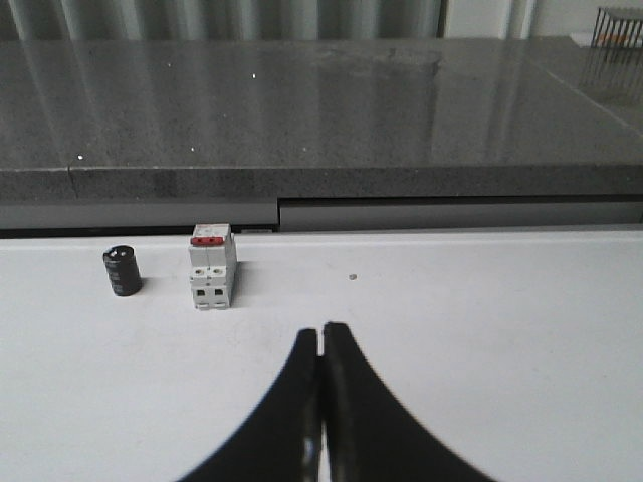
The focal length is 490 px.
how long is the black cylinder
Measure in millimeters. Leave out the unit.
54
